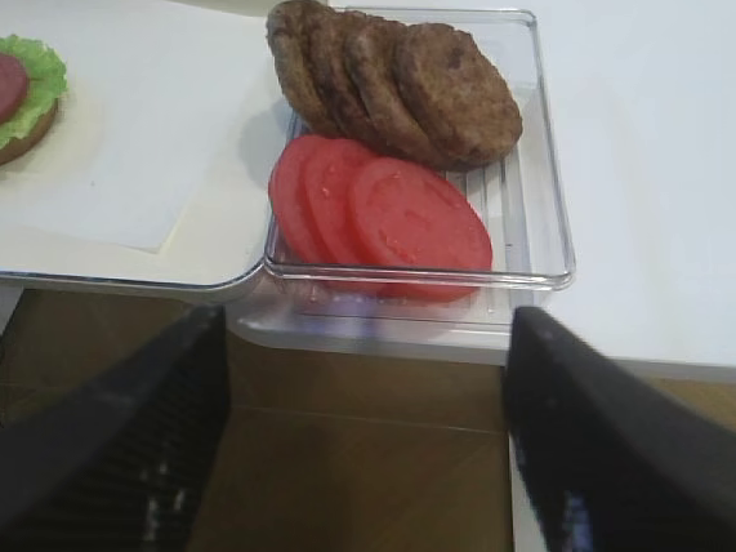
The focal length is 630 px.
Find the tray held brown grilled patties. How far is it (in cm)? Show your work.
Position in the image: (388, 81)
Edges: (366, 24), (422, 164)
Span in the image = sqrt((422 - 366)^2 + (164 - 24)^2) = 151 px
Physical span: about 7.9 cm
Depth = focal length * physical span / span in the image = 630 * 7.9 / 151 = 33.0 cm
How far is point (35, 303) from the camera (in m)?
1.283
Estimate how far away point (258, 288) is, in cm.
31.2
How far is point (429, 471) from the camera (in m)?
1.094
